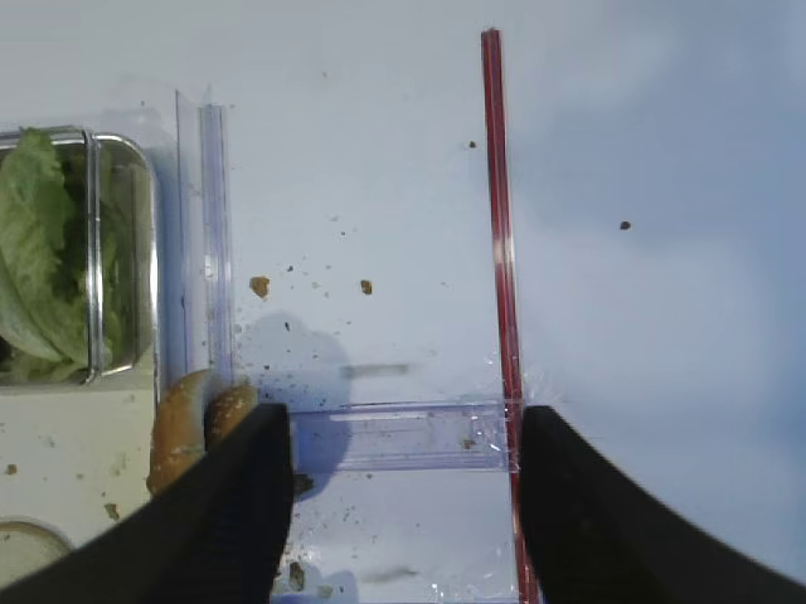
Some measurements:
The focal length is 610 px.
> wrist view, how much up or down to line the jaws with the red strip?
Up 0.074 meters
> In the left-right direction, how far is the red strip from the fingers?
Right 0.051 meters
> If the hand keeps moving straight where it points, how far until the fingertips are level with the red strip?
Approximately 0.283 meters
